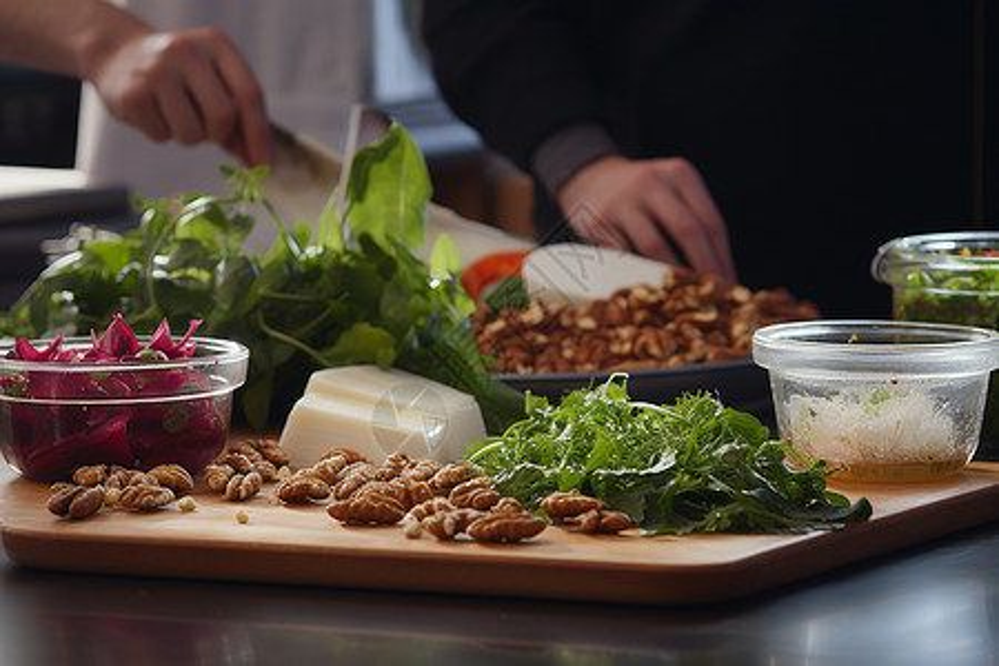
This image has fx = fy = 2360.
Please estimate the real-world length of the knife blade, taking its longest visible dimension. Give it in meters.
0.18 metres.

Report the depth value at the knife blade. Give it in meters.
1.57 metres.

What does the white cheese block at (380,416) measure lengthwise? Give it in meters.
0.11 metres.

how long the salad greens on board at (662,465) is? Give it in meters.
0.19 metres.

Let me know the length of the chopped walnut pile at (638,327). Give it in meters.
0.20 metres.

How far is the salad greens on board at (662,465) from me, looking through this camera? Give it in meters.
1.15 metres.

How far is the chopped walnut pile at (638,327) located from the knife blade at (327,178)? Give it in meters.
0.26 metres.

